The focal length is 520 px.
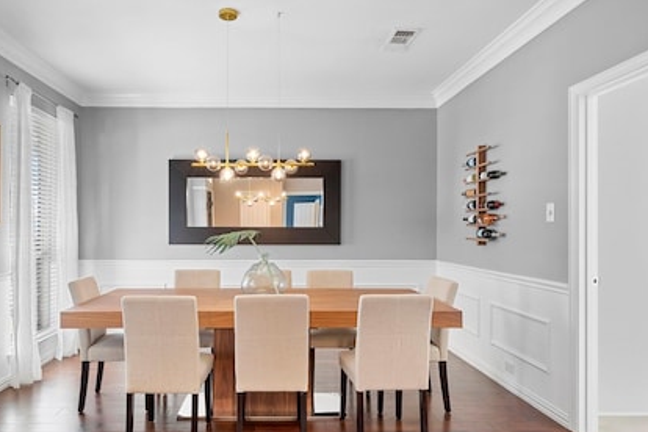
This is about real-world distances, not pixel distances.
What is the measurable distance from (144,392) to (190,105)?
358 cm

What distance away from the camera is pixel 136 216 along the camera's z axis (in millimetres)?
5384

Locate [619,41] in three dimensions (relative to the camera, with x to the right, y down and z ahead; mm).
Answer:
(1522, -908, 2925)

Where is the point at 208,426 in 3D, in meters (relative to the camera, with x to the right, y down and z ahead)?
(-0.72, 1.31, 3.13)

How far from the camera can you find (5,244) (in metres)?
3.71

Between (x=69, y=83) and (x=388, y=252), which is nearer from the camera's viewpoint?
(x=69, y=83)

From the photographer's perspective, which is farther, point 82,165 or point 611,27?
point 82,165

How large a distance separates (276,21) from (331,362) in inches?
113

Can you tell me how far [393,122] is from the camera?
18.9 ft

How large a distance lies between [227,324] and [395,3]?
2.25m

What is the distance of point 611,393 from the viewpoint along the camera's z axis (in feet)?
11.9

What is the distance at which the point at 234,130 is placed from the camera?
217 inches

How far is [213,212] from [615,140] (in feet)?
11.8

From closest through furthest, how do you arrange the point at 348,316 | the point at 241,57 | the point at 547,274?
the point at 348,316
the point at 547,274
the point at 241,57

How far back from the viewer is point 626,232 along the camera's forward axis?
3604 millimetres

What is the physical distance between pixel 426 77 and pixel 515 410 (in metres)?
3.04

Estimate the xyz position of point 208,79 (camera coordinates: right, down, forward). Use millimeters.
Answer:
(-1101, -1296, 4848)

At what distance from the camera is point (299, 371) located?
274 centimetres

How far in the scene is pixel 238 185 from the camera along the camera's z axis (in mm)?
5476

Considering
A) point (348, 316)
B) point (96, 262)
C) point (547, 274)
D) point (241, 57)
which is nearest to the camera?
point (348, 316)

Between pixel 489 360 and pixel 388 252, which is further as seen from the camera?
pixel 388 252

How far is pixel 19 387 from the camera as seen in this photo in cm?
370

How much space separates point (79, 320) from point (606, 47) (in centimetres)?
325
